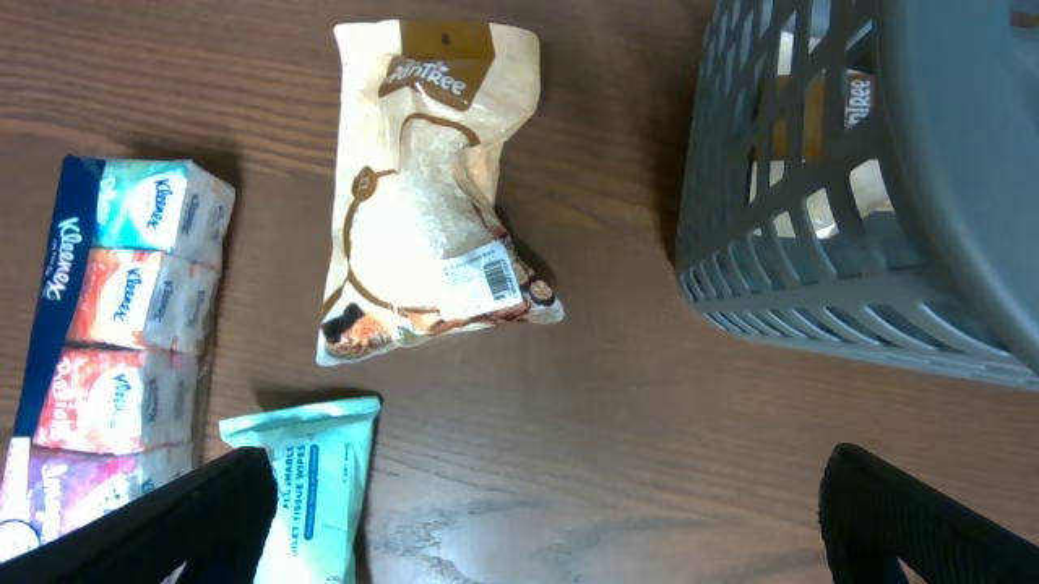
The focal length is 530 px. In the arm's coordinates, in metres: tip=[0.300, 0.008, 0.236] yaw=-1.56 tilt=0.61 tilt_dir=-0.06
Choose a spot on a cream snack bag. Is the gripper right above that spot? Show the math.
Cream snack bag: pixel (431, 276)
Where the gripper would land: (499, 403)
Error right in the picture ≈ -0.043 m
Error up in the picture ≈ 0.076 m
Picture right, in the arm's axes = (cos(yaw), sin(yaw)) = (cos(-1.56), sin(-1.56)) = (0.011, -1.000)
Picture up, in the arm's axes = (-sin(yaw), cos(yaw)) = (1.000, 0.011)
Move = error right × picture right + error up × picture up = -0.043 × (0.011, -1.000) + 0.076 × (1.000, 0.011) = (0.076, 0.044) m
Goal = tip + move = (0.300, 0.008) + (0.076, 0.044) = (0.376, 0.052) m
Distance to move = √(0.076² + 0.044²) = 0.088 m
Lined up (within 0.02 m)? 0.088 ≥ 0.02, so no
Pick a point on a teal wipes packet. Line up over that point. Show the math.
Teal wipes packet: pixel (315, 437)
Where the gripper would land: (499, 403)
Error right in the picture ≈ -0.105 m
Error up in the picture ≈ -0.019 m
Picture right, in the arm's axes = (cos(yaw), sin(yaw)) = (cos(-1.56), sin(-1.56)) = (0.011, -1.000)
Picture up, in the arm's axes = (-sin(yaw), cos(yaw)) = (1.000, 0.011)
Move = error right × picture right + error up × picture up = -0.105 × (0.011, -1.000) + (-0.019) × (1.000, 0.011) = (-0.020, 0.105) m
Goal = tip + move = (0.300, 0.008) + (-0.020, 0.105) = (0.280, 0.113) m
Distance to move = √((-0.020)² + 0.105²) = 0.107 m
Lined up to begin with (within 0.02 m)? 0.107 ≥ 0.02, so no
